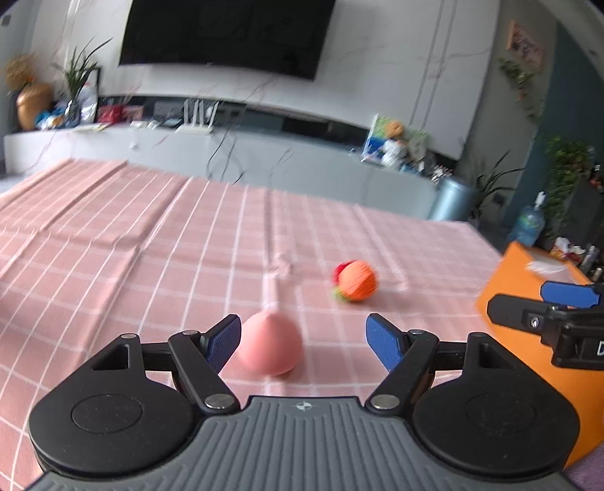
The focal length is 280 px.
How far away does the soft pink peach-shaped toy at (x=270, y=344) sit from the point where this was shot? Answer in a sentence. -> Measured from the camera, the soft pink peach-shaped toy at (x=270, y=344) is 19.5 cm away.
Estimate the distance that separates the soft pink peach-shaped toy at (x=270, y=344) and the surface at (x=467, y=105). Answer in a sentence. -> Measured in 3D, the distance from the soft pink peach-shaped toy at (x=270, y=344) to the surface at (x=467, y=105) is 213.5 cm.
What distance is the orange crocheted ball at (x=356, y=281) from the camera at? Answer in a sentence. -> The range from the camera to the orange crocheted ball at (x=356, y=281) is 30.2 cm.
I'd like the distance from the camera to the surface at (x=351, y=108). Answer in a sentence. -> The z-distance from the camera to the surface at (x=351, y=108) is 157.2 cm.
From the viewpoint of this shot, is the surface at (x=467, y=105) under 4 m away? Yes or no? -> yes
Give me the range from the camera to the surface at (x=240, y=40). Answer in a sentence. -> From the lens, the surface at (x=240, y=40) is about 120.1 cm away.
